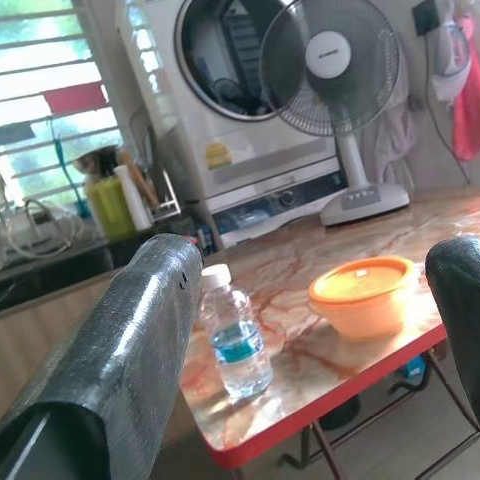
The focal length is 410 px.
Q: Report the point-to-point distance between the bowl and the bottle. No need to be exact.
A: about 139 mm
Q: I'd like the real length of the bottle, please. No need to be exact.
A: about 144 mm
Q: Teleop here, how wide is the bottle so I can set the jaws? No need to be exact.
A: about 52 mm
Q: Need depth of the bottle from the camera. No need to be exact.
A: about 414 mm
